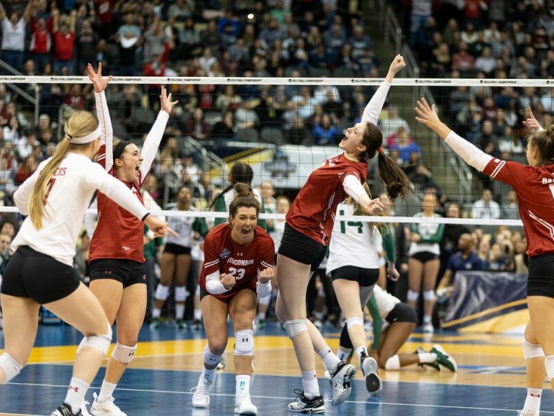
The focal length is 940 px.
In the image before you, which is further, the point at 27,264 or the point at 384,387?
the point at 384,387

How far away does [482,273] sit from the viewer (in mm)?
16866

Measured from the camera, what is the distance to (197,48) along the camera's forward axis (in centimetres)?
2276

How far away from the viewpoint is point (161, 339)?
45.7 feet

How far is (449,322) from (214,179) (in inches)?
210

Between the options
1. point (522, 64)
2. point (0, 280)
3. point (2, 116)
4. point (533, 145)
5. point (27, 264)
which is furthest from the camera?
point (522, 64)

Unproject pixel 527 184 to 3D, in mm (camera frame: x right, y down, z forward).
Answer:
(1778, -170, 6633)

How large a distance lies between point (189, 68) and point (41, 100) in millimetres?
3431

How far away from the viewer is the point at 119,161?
7.37m

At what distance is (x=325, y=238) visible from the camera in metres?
7.69

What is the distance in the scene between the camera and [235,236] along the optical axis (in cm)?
762

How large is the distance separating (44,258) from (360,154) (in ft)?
9.57

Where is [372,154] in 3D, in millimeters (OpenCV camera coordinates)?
(783, -436, 7686)

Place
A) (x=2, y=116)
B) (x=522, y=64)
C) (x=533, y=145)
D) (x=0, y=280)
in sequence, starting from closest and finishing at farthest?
(x=533, y=145) < (x=0, y=280) < (x=2, y=116) < (x=522, y=64)

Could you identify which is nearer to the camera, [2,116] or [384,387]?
[384,387]

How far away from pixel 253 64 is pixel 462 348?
10.5 metres

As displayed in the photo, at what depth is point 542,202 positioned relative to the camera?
664 cm

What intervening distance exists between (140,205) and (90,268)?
1699 millimetres

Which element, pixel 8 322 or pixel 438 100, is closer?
pixel 8 322

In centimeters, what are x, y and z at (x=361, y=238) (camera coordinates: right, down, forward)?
(88, 32, 978)

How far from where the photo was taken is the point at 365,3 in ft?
88.2

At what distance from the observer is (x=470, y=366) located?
1145 cm

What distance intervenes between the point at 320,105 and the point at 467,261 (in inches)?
174
